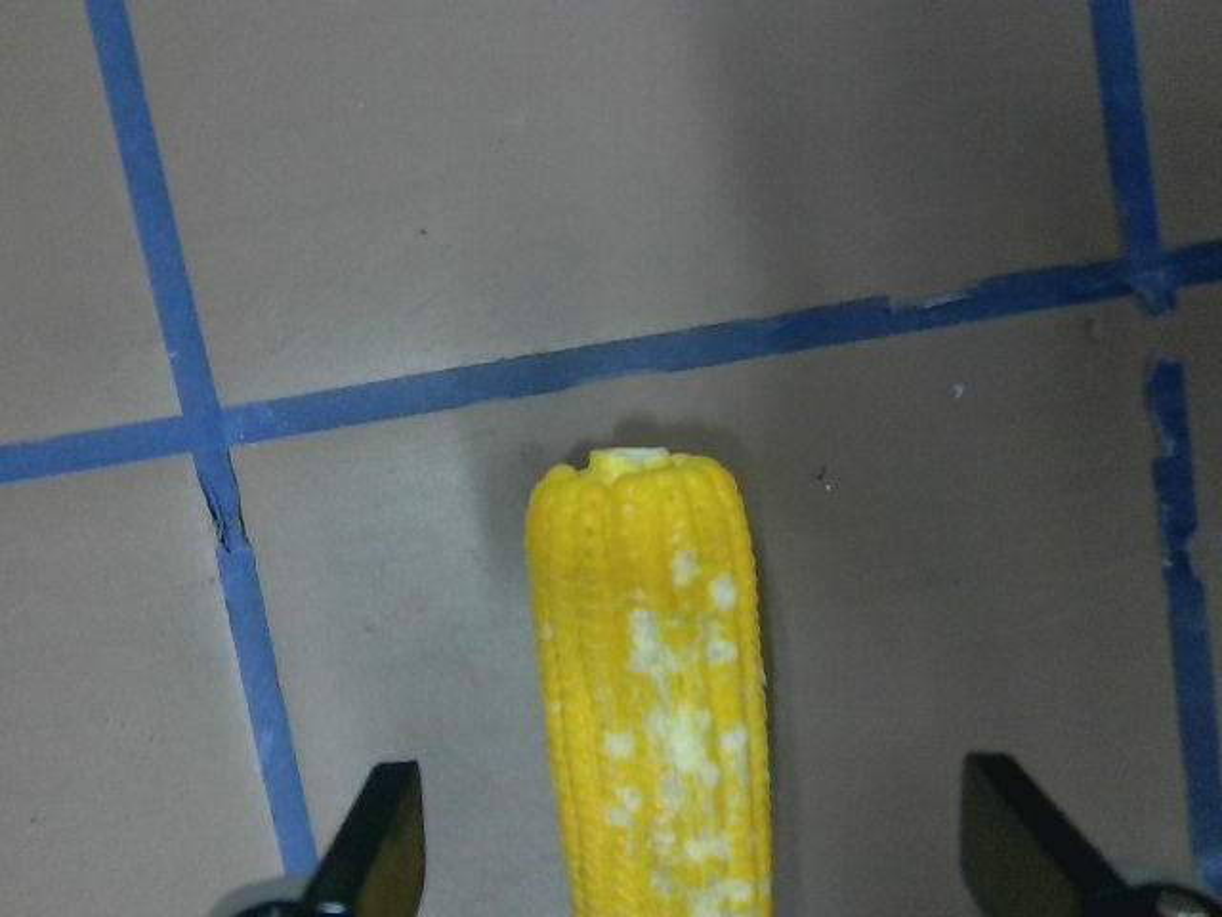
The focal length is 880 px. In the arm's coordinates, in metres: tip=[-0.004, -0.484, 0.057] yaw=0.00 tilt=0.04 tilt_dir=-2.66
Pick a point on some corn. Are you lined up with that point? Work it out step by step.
Corn: pixel (638, 543)
Spot straight below the gripper: (679, 722)
Error right in the picture ≈ -0.008 m
Error up in the picture ≈ 0.037 m
Picture right, in the arm's axes = (cos(yaw), sin(yaw)) = (cos(0.00), sin(0.00)) = (1.000, 0.000)
Picture up, in the arm's axes = (-sin(yaw), cos(yaw)) = (0.000, 1.000)
Move = error right × picture right + error up × picture up = -0.008 × (1.000, 0.000) + 0.037 × (0.000, 1.000) = (-0.008, 0.037) m
Target = tip + move = (-0.004, -0.484) + (-0.008, 0.037) = (-0.012, -0.447) m
Length of the move = √((-0.008)² + 0.037²) = 0.038 m
Lined up (within 0.02 m)? 0.038 ≥ 0.02, so no
